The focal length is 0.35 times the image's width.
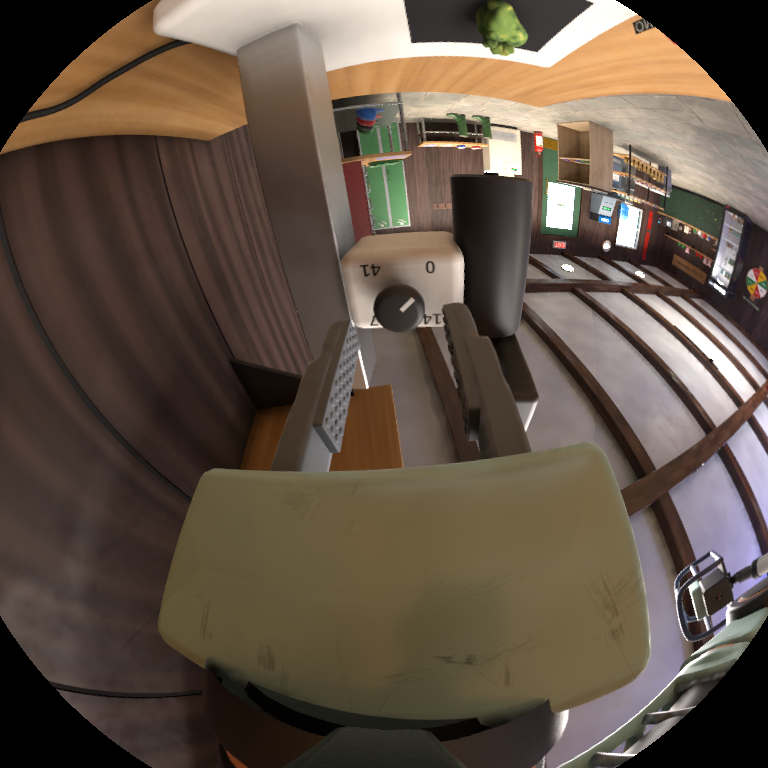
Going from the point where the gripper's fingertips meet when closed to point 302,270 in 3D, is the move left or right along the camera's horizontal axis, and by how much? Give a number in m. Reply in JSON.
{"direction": "left", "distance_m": 0.058}

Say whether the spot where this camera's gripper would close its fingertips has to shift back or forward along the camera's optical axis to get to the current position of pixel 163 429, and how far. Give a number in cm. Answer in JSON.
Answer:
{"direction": "forward", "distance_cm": 7.0}

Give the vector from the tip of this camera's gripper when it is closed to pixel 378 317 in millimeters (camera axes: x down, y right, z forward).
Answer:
(2, -10, 2)

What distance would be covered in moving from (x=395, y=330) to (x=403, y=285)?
2.4cm

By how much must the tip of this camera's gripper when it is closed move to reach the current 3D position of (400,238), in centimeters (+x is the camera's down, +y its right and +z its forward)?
(-5.6, 0.3, 2.2)

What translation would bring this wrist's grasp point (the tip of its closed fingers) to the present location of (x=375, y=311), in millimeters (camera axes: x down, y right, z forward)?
(-1, -12, 0)

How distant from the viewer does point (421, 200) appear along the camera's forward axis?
3.785 meters

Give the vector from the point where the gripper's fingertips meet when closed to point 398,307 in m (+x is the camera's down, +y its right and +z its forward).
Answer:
(-0.002, -0.001, -0.004)

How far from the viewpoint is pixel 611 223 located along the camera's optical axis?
3.775 m

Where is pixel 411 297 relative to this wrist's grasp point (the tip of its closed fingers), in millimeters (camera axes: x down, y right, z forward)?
(-5, 5, -9)

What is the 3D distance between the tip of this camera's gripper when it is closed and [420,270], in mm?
28

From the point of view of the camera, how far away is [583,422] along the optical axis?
158.3 centimetres

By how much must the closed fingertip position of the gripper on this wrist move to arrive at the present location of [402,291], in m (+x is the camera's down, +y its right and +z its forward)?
(-0.008, 0.001, -0.009)

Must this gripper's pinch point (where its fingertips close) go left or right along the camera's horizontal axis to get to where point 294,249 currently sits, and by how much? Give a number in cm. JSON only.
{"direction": "left", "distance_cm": 6.1}

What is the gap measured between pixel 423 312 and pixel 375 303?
0.078 feet

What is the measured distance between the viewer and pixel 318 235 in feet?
0.444

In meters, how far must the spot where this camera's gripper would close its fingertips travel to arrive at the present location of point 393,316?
0.004

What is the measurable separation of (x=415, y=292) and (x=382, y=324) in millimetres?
24

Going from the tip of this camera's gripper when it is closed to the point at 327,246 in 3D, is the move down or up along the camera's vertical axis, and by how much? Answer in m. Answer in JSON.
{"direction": "up", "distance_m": 0.044}

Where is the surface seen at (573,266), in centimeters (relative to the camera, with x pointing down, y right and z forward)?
(-223.3, 360.1, 391.8)
